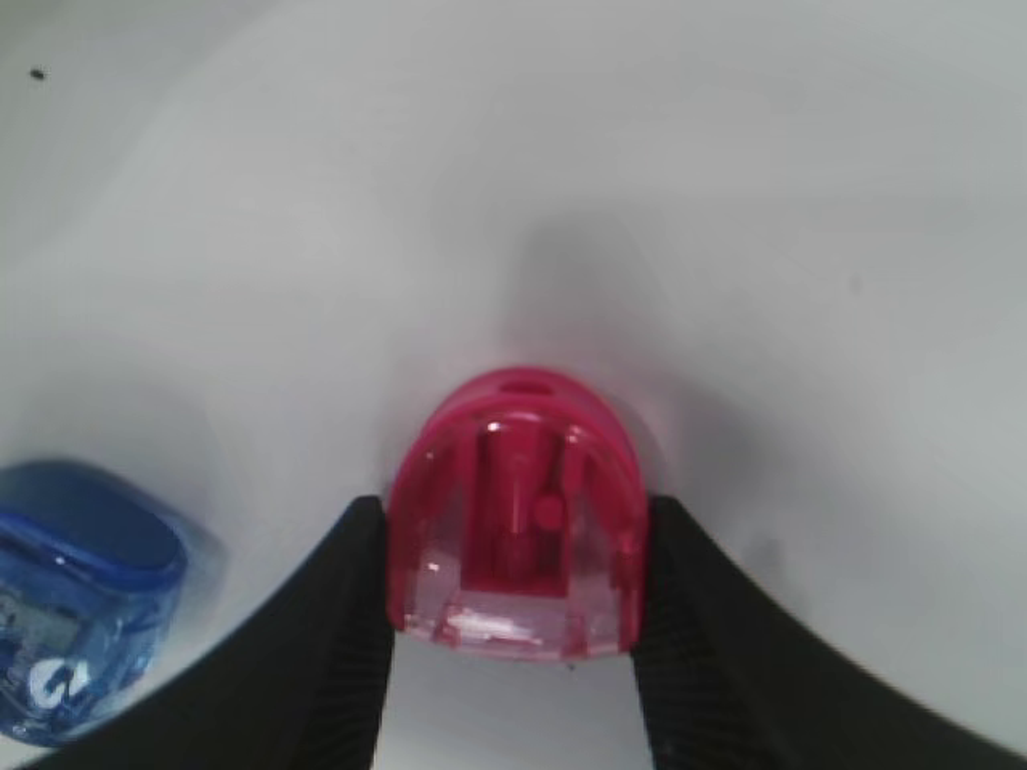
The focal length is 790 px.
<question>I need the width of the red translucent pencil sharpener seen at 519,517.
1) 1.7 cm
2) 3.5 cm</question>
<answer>2) 3.5 cm</answer>
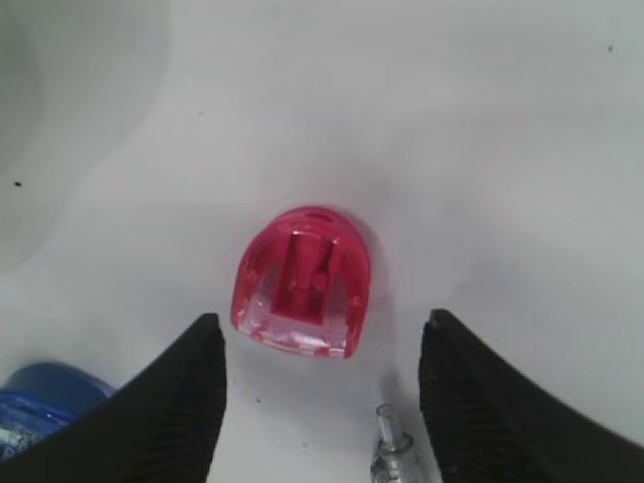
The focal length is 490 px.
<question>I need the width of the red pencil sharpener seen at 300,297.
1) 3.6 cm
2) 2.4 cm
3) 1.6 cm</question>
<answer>1) 3.6 cm</answer>
